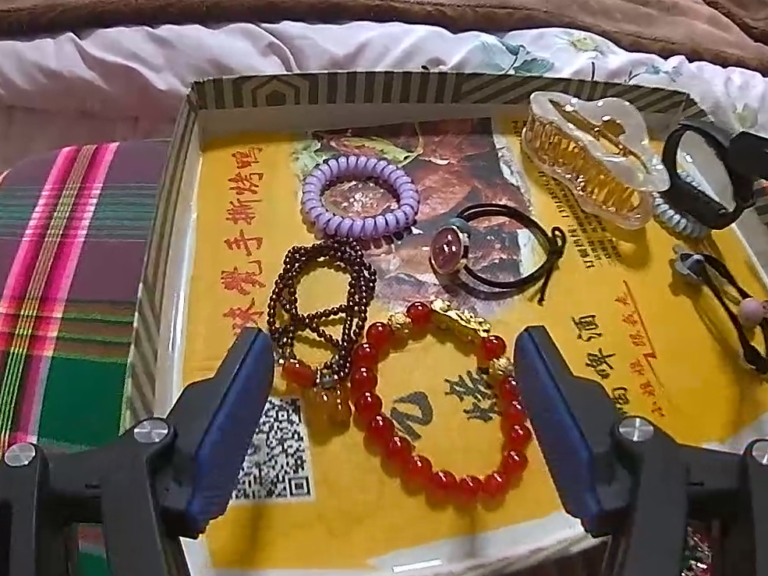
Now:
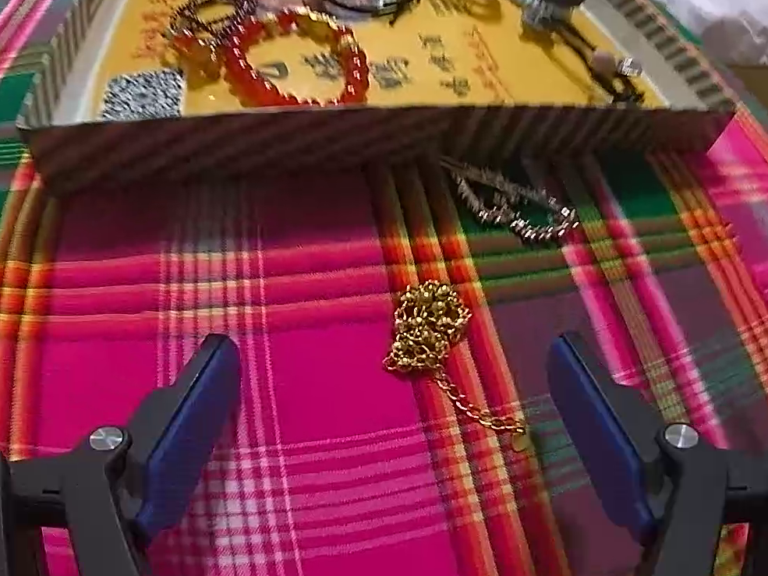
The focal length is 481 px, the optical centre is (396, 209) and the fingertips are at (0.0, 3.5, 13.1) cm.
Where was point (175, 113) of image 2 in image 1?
[301, 483]
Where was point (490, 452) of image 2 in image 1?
out of view
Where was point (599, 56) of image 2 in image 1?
[748, 308]
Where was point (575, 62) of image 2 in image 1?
[723, 318]
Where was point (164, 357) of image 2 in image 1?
out of view
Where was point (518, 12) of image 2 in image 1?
[667, 250]
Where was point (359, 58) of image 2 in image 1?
[519, 399]
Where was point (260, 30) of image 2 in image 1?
[388, 337]
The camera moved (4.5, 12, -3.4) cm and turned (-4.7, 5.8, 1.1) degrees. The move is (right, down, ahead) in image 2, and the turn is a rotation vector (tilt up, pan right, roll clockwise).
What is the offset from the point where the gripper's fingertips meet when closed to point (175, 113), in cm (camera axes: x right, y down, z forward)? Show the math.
In image 1: (301, 483)
Lens distortion: too large to triangulate
Depth by eye ~ 17.7 cm
Right of the camera ~ -9.0 cm
Down from the camera ~ -3.9 cm
Offset = (right, down, depth) - fingertips = (-9.0, -3.9, 17.7) - (0.0, 3.5, 13.1) = (-9.0, -7.4, 4.6) cm
Between the fingers? no
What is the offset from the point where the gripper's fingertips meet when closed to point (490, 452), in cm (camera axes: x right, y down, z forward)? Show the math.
In image 1: out of view, so can't triangulate
Depth by eye ~ 12.1 cm
Right of the camera ~ 2.6 cm
Down from the camera ~ 6.8 cm
Offset = (right, down, depth) - fingertips = (2.6, 6.8, 12.1) - (0.0, 3.5, 13.1) = (2.6, 3.3, -1.0) cm
Between the fingers? no
